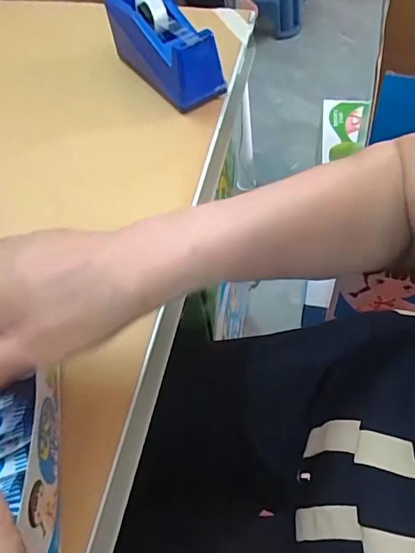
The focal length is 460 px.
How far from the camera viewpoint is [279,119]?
1434 millimetres

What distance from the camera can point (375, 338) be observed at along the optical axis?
0.454 meters

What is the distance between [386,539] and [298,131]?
1.341 metres

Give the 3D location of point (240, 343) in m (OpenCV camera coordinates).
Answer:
(0.040, 0.082, 0.562)

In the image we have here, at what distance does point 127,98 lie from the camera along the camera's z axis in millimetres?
522

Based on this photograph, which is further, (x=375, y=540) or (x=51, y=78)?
(x=51, y=78)

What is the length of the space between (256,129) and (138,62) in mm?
868

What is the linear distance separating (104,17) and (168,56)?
0.384ft

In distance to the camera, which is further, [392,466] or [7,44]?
[7,44]

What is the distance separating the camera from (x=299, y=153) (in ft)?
4.597

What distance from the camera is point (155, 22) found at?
19.73 inches

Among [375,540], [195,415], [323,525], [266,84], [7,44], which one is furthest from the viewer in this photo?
[266,84]

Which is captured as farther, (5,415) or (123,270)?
(5,415)

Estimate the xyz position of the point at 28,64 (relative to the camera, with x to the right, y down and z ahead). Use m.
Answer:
(-0.216, -0.256, 0.584)

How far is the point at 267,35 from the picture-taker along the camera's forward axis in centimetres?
160.6

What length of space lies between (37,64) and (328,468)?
545 mm

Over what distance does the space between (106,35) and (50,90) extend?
0.090 meters

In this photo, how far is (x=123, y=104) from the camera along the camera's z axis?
0.522 meters

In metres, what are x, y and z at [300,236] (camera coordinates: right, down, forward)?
(0.062, -0.026, 0.307)

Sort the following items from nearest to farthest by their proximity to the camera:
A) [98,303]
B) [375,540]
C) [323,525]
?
[98,303] < [375,540] < [323,525]

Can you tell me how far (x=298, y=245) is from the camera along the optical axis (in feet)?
1.022

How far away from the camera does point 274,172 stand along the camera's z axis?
4.378ft

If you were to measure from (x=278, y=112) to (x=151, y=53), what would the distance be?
3.411 ft
